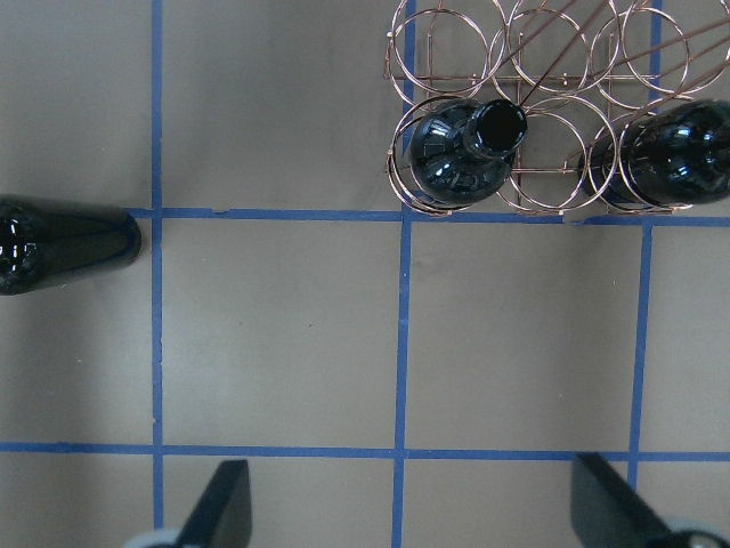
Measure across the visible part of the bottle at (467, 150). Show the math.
Actual span ≈ 6.8 cm
Edges: (467, 99), (467, 203)
Span in the image = 203 - 99 = 104 px
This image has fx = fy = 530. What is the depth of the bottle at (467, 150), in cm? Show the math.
Depth = focal length × actual span / span in the image = 530 × 6.8 / 104 = 34.7 cm
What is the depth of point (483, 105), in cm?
26.2
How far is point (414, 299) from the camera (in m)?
0.524
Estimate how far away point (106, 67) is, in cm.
50.6
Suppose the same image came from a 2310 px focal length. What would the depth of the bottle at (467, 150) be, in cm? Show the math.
Depth = focal length × actual span / span in the image = 2310 × 6.8 / 104 = 151.0 cm
